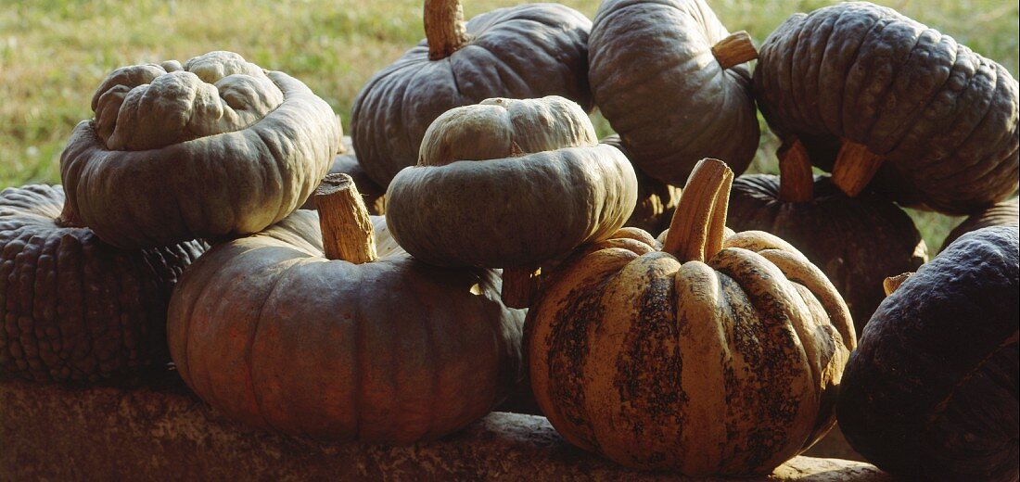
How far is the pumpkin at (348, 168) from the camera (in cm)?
302.3
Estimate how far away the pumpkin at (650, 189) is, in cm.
276.4
